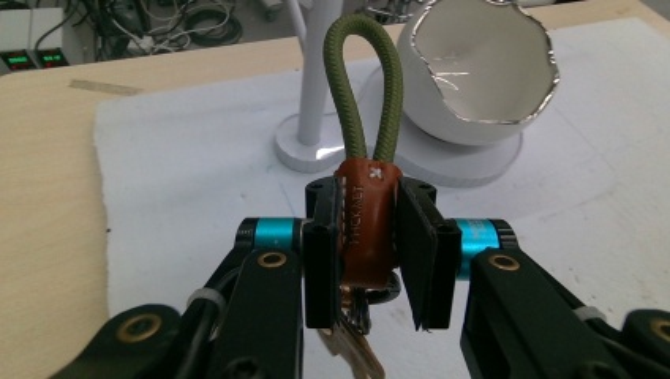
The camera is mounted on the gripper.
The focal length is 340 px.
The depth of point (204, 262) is 24.6 centimeters.
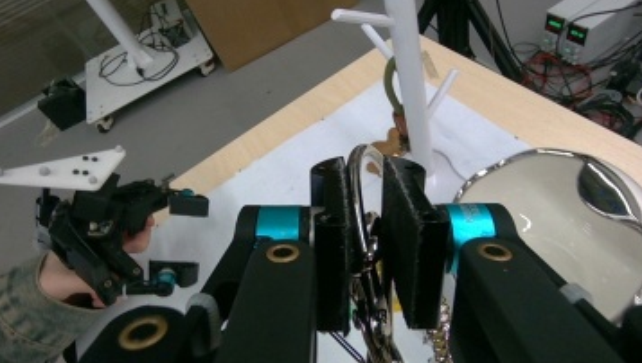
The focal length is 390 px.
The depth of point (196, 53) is 190.8 centimeters.
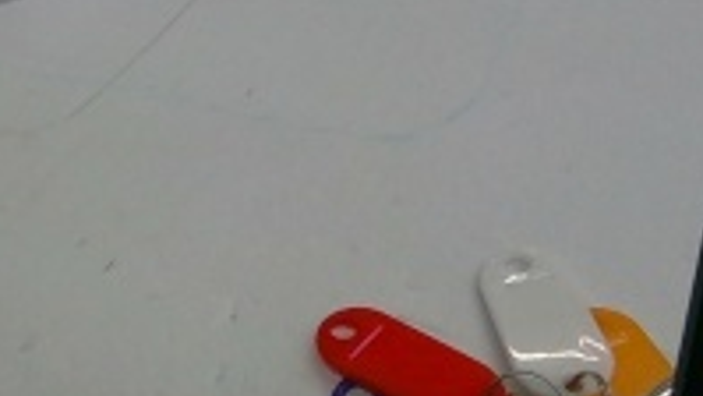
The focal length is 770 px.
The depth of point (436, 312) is 20.0 centimeters.
